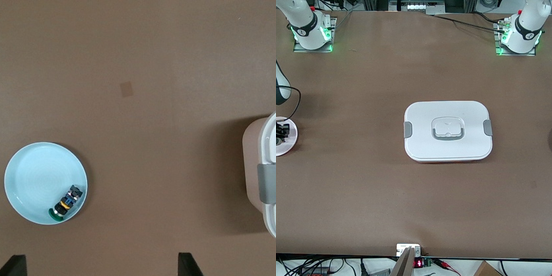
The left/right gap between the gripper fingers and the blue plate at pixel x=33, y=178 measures 18.5 cm to the left.
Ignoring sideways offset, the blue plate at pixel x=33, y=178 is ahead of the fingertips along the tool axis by 40.9 cm.
